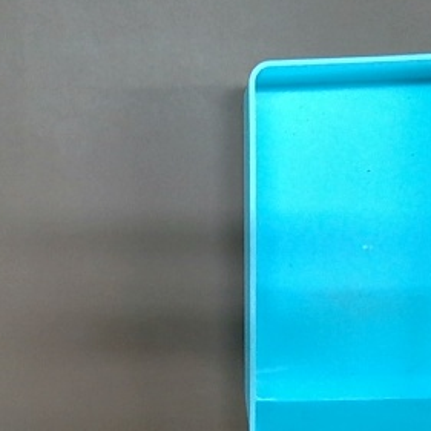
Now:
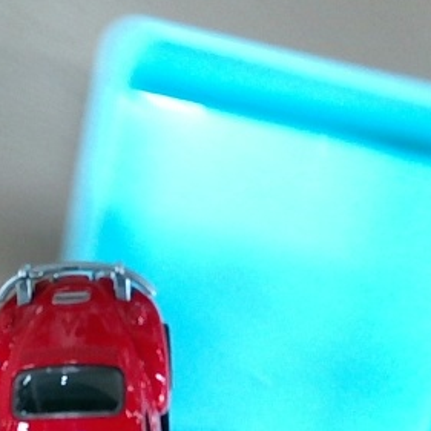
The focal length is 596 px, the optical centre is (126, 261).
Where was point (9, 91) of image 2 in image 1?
[184, 110]
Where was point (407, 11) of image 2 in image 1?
[414, 0]
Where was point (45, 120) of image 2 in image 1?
[208, 121]
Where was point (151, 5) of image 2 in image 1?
[256, 40]
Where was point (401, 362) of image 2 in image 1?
out of view
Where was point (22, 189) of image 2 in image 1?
[202, 164]
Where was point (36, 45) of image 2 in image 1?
[194, 80]
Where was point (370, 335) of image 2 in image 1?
out of view
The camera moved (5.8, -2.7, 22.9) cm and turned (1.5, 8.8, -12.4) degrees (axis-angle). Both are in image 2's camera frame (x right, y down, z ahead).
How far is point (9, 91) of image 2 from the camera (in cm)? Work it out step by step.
Same point in image 1: (184, 110)
Lens distortion: small
Without the rotation = (184, 110) rotated by (-1.5, -8.8, 12.4) degrees = (122, 133)
Shift in x = 122 - 9 = 113 px
Pixels from centre = 122 - 126 = -4 px
Depth = (focal length · move right - pixels from centre · move ahead) / shift = (596 · 5.8 - (-4) · 22.9) / 113 = (3456.8 - (-91.6)) / 113 = 3548.4 / 113 = 31.4 cm
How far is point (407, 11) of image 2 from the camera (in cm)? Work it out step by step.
Same point in image 1: (414, 0)
Lens distortion: small
Without the rotation = (414, 0) rotated by (-1.5, -8.8, 12.4) degrees = (350, 88)
Shift in y = 88 - 11 = 77 px
Pixels from centre = 88 - 261 = -173 px
Depth = (focal length · move down - pixels from centre · move ahead) / shift = (596 · (-2.7) - (-173) · 22.9) / 77 = (-1609.2 - (-3961.7)) / 77 = 2352.5 / 77 = 30.6 cm
